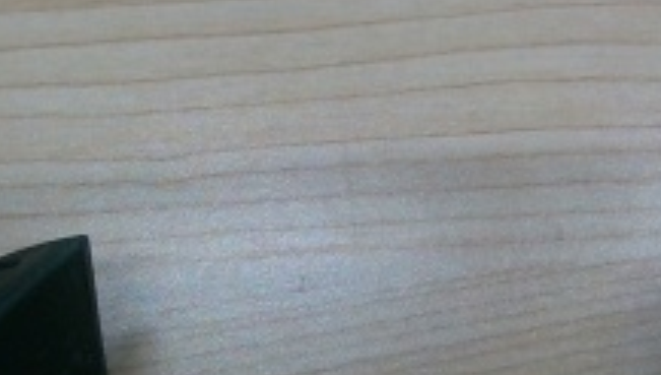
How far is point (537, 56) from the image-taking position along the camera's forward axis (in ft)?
0.41

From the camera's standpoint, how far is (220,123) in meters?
0.12

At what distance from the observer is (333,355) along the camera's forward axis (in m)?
0.10

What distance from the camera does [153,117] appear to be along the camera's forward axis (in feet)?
0.40

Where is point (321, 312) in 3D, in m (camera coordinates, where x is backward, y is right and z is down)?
(-0.102, -0.001, 0.020)

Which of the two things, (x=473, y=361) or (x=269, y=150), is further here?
(x=269, y=150)

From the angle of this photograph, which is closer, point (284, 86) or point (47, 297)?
point (47, 297)

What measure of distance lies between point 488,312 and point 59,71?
0.295ft

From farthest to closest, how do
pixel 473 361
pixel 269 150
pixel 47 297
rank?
pixel 269 150 → pixel 473 361 → pixel 47 297

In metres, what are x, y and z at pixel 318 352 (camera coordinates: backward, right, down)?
(-0.099, -0.002, 0.025)

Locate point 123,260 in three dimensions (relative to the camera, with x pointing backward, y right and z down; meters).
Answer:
(-0.109, -0.034, 0.012)

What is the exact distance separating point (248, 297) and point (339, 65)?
0.05 m

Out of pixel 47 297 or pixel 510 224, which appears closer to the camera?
pixel 47 297

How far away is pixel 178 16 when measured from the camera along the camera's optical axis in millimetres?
134

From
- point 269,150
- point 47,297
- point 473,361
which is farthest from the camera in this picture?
point 269,150

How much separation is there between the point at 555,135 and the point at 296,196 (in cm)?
4.6

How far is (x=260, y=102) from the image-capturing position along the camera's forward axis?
0.12 m

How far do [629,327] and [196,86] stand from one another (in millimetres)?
85

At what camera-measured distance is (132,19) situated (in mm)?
134

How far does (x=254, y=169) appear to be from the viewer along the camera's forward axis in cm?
11.6

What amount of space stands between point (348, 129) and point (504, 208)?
0.100ft

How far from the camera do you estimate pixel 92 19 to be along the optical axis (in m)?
0.13

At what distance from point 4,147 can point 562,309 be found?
0.326 feet
